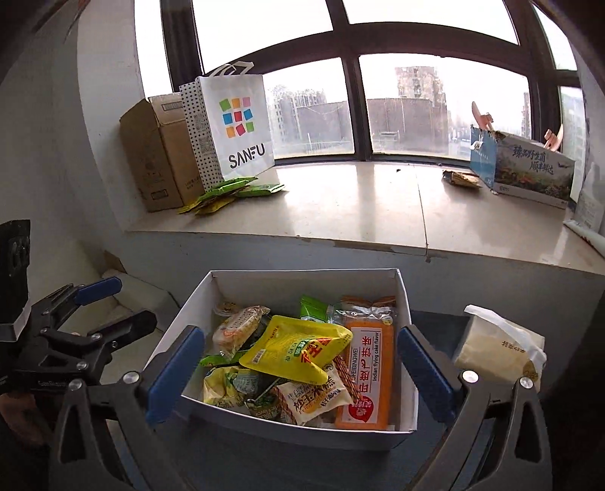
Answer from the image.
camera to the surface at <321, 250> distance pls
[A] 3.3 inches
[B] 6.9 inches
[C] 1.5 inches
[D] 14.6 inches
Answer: D
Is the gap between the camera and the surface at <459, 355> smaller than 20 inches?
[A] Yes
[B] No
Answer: A
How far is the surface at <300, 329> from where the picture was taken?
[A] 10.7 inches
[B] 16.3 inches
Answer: A
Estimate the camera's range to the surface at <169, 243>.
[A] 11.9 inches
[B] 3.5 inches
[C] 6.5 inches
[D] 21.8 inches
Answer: D
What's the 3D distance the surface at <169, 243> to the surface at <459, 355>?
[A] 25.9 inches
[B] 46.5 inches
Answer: A
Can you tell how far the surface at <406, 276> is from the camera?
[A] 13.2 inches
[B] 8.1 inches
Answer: A
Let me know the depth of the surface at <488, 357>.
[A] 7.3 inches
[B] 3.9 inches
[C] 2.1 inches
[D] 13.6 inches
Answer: A
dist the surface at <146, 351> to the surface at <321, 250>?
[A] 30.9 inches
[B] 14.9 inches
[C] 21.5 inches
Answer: A
